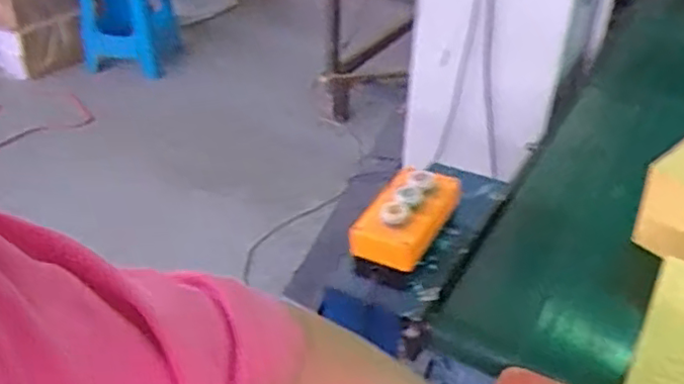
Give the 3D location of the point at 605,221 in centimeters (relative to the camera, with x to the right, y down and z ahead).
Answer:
(37.0, 4.2, 92.0)

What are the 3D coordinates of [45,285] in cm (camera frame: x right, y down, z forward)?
(-11.0, 3.5, 24.3)

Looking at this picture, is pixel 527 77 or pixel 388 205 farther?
pixel 527 77

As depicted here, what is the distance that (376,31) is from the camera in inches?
106.44

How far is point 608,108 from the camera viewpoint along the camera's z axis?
109.0cm

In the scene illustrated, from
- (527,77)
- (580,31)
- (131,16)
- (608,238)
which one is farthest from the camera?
(131,16)

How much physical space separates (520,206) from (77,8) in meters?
2.10

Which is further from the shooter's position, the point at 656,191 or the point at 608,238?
the point at 608,238

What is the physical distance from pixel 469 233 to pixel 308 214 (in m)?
1.33

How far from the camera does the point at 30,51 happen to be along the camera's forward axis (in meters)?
2.52

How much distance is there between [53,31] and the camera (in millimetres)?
2489

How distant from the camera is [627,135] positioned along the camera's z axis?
1063 millimetres

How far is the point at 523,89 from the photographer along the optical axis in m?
1.47

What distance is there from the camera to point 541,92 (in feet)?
4.90

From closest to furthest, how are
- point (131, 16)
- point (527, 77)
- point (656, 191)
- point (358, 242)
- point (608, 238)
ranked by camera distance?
point (358, 242)
point (656, 191)
point (608, 238)
point (527, 77)
point (131, 16)

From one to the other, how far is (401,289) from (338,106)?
1.82 metres

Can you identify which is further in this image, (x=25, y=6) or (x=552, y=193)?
(x=25, y=6)

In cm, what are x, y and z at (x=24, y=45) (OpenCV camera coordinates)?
(-123.1, -56.7, 254.3)

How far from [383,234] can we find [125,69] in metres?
2.09

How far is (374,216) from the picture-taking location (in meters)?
0.72

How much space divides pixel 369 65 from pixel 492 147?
110.6cm

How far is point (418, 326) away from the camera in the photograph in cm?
71.5

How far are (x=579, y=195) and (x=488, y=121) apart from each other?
0.60 meters
